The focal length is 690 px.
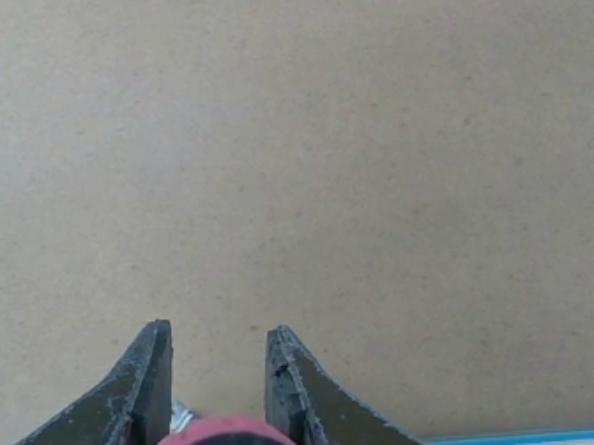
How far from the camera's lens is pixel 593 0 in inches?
9.06

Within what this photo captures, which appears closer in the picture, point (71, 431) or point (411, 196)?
point (71, 431)

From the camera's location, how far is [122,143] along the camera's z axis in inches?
8.68

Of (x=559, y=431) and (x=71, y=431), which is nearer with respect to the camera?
(x=71, y=431)

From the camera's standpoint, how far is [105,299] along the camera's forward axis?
0.707 ft

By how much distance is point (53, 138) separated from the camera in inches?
8.65

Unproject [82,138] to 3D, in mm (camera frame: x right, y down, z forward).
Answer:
(-70, -27, 220)

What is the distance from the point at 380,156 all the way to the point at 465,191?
0.093ft

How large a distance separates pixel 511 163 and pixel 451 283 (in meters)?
0.042

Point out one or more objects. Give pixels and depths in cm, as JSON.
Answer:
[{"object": "board", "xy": [338, 99], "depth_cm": 22.4}]

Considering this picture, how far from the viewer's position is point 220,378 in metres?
0.109

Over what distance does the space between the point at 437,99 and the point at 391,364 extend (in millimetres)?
84

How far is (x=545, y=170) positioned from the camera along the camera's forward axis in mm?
224

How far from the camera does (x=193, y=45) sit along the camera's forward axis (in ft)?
0.736

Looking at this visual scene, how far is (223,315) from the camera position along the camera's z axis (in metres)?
0.216

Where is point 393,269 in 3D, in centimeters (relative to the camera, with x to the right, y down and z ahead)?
(3.0, 1.5, 22.0)

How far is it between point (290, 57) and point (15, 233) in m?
0.105

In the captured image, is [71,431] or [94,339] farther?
[94,339]
